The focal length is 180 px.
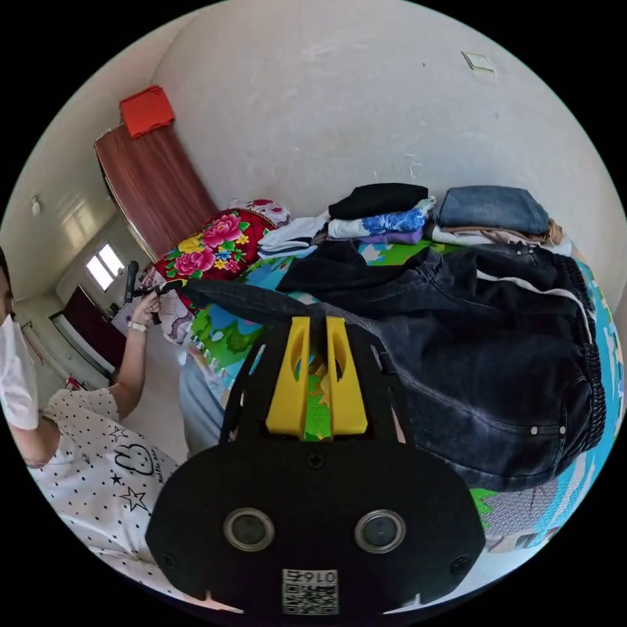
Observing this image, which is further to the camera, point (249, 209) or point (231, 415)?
point (249, 209)

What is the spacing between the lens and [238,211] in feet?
3.791

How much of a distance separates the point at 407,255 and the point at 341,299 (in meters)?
0.342

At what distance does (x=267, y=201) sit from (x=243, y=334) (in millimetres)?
1154

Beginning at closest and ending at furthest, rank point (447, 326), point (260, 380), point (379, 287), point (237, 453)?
point (237, 453), point (260, 380), point (447, 326), point (379, 287)

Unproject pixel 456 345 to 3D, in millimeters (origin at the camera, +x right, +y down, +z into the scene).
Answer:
(253, 50, 271)

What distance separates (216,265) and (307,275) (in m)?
0.684

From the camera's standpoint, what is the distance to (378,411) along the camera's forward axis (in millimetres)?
63

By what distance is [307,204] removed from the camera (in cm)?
118.9

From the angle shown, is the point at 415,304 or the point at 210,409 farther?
the point at 210,409

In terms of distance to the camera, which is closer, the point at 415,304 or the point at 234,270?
the point at 415,304

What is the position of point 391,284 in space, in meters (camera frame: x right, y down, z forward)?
(0.155, -0.069, 0.354)

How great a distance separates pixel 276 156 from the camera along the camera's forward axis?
3.177 feet

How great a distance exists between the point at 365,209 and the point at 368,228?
91 mm

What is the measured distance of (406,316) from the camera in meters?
0.347

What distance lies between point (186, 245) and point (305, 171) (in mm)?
979

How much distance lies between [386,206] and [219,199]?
5.775ft

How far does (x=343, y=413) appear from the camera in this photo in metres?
0.063

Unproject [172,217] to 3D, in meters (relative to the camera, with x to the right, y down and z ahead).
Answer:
(-1.369, -0.955, 1.261)

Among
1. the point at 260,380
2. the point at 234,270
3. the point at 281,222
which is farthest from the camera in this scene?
the point at 281,222

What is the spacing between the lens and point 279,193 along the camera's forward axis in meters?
1.211

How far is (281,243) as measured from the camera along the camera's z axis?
0.926 metres

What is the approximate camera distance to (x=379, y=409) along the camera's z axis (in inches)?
2.49
